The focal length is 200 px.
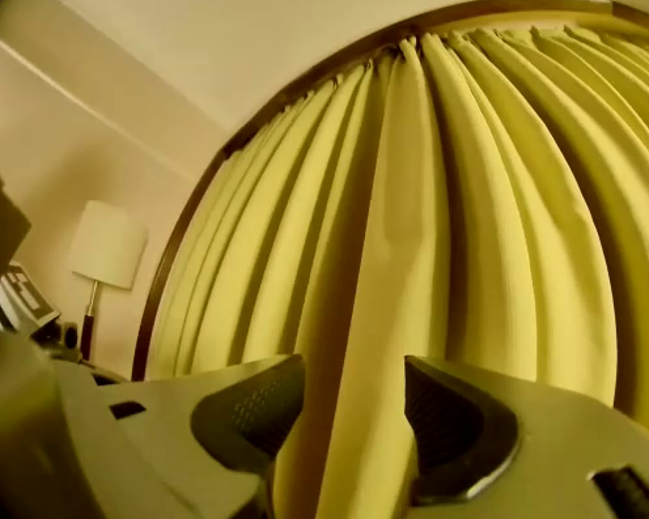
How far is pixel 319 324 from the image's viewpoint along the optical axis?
28.7 cm

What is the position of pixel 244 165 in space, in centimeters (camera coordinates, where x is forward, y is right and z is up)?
(82.5, -37.3, 42.0)

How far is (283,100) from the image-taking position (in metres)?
0.834

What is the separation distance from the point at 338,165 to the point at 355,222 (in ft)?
0.533

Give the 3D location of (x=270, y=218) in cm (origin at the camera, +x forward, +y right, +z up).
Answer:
(48.7, -13.7, 10.1)

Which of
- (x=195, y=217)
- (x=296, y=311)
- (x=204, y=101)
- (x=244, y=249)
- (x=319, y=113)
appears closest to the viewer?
(x=296, y=311)

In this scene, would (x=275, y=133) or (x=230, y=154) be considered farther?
(x=230, y=154)

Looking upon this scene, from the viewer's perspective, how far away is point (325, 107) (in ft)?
2.121

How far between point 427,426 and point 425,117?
39.3cm

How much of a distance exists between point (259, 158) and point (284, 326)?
662mm

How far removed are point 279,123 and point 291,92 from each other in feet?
0.651

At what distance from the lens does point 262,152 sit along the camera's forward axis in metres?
0.729

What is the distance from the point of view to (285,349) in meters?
0.302

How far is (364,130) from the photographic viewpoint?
17.10 inches

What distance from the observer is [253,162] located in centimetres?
73.1

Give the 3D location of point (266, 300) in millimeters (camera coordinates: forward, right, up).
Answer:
(341, -102, -71)

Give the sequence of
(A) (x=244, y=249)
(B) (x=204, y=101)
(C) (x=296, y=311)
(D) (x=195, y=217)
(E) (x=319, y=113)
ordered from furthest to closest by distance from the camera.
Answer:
(B) (x=204, y=101) → (D) (x=195, y=217) → (E) (x=319, y=113) → (A) (x=244, y=249) → (C) (x=296, y=311)

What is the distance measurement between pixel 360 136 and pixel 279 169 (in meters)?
0.258

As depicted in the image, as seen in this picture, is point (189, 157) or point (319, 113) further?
point (189, 157)

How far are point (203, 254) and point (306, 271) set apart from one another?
530mm

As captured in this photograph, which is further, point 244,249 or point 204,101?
point 204,101

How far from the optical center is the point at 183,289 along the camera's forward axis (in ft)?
2.155

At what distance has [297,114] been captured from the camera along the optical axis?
0.743 meters
